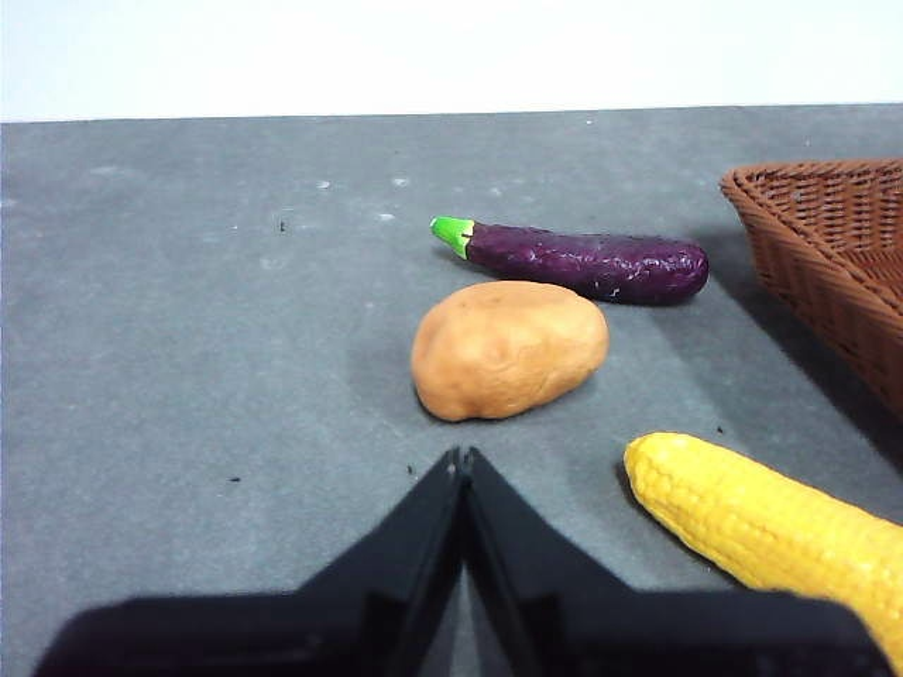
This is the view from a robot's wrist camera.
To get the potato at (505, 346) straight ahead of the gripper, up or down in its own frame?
Down
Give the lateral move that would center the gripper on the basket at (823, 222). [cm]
24.0 cm right
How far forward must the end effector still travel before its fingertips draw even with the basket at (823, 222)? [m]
0.314 m
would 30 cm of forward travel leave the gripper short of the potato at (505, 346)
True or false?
False
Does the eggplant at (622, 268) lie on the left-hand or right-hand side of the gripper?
Right
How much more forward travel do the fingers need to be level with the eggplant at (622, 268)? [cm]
25.3 cm
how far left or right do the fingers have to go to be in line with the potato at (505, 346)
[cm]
1.9 cm right
